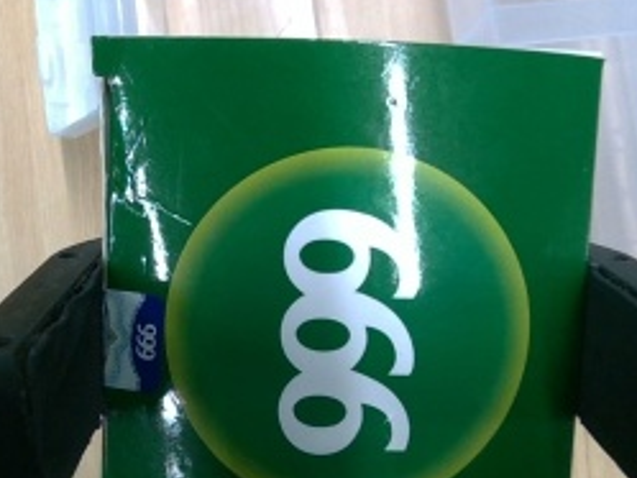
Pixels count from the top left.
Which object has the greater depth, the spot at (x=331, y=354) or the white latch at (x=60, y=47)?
the white latch at (x=60, y=47)
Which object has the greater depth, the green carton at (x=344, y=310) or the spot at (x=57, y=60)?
the spot at (x=57, y=60)
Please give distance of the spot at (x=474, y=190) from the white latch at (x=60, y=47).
around 7.9 inches
